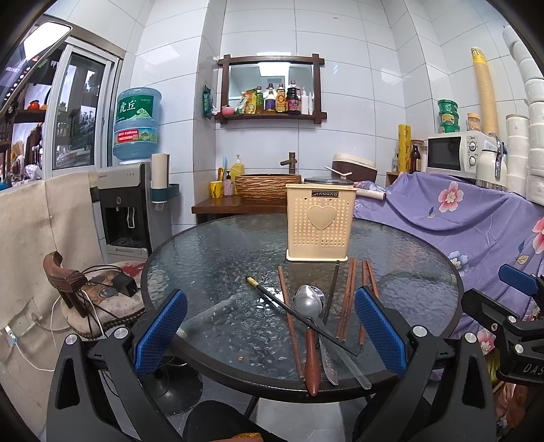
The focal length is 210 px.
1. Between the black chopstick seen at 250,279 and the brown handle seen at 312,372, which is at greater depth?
black chopstick
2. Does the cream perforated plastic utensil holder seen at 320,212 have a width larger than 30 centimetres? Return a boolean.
False
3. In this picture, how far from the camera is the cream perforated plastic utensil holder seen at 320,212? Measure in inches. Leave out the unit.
15.8
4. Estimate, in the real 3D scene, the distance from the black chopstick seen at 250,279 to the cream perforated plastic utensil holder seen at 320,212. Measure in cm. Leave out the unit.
18.4
